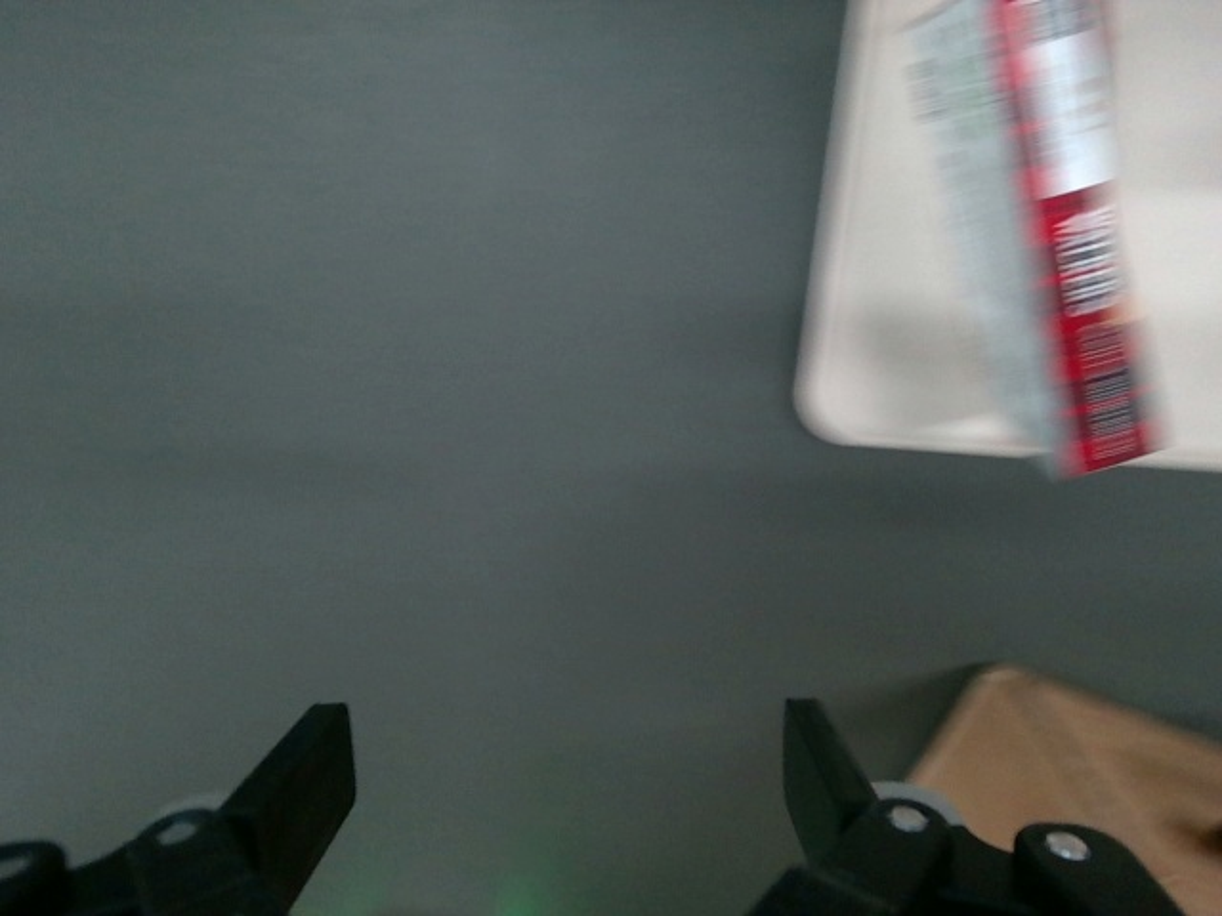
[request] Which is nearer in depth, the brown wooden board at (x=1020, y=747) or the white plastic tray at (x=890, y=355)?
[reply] white plastic tray
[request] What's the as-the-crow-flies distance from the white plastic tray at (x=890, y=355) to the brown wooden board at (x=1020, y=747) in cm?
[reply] 28.5
